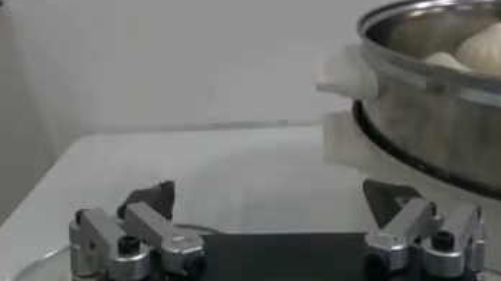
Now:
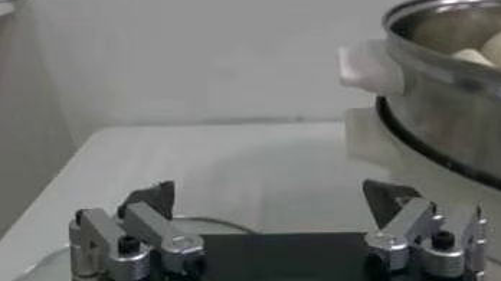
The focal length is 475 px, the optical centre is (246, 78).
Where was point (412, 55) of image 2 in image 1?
[385, 60]
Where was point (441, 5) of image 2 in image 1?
[415, 9]
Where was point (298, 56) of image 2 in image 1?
[279, 61]
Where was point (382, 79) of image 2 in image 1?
[357, 84]
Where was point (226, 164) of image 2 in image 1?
[208, 170]
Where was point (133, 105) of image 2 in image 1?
[114, 112]
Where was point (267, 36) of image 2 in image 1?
[247, 41]
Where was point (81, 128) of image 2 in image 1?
[62, 136]
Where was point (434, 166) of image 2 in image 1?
[408, 169]
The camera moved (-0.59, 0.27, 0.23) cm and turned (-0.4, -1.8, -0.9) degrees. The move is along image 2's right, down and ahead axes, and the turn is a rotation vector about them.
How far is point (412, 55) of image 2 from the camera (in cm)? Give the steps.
Same point in image 1: (385, 60)
Lens distortion: small
With the camera's turn undone = (385, 60) rotated by (0.4, 1.8, 0.9) degrees = (402, 59)
Shift in x = 402 - 412 = -10 px
Pixels from centre = 402 - 246 = 156 px
Depth = (focal length × move right - pixels from centre × move ahead) / shift = (475 × (-0.59) - 156 × 0.23) / (-10) = (-280.25 - 35.88) / (-10) = -316.13 / (-10) = 31.6 cm
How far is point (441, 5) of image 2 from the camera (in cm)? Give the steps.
Same point in image 1: (415, 9)
Lens distortion: small
With the camera's turn undone = (415, 9) rotated by (0.4, 1.8, 0.9) degrees = (433, 8)
Shift in x = 433 - 441 = -8 px, too small to triangulate
Depth by eye ≈ 43.7 cm
